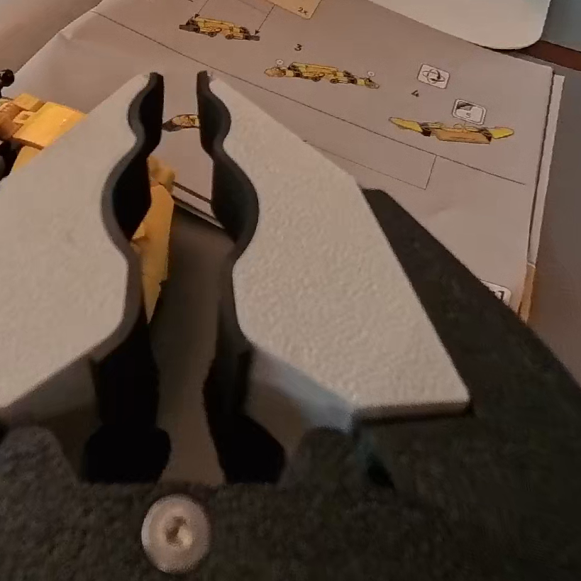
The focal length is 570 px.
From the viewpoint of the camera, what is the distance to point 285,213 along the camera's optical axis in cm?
9.2

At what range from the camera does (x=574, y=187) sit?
0.971ft

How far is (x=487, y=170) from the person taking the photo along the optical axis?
0.293m

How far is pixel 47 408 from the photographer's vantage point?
67mm

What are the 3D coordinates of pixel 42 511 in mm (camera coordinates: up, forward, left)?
(-19, 55, 23)

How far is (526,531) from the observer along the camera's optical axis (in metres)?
0.065

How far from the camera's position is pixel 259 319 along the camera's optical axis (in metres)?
0.077

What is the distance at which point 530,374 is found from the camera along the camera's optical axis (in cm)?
7.8

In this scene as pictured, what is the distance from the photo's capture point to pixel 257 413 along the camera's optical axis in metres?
0.081

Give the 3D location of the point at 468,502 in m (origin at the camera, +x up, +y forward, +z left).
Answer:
(-0.019, 0.066, -0.016)

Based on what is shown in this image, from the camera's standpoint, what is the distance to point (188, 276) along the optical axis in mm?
239

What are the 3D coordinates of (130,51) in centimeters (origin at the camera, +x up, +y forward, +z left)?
(13.1, 28.6, 8.8)
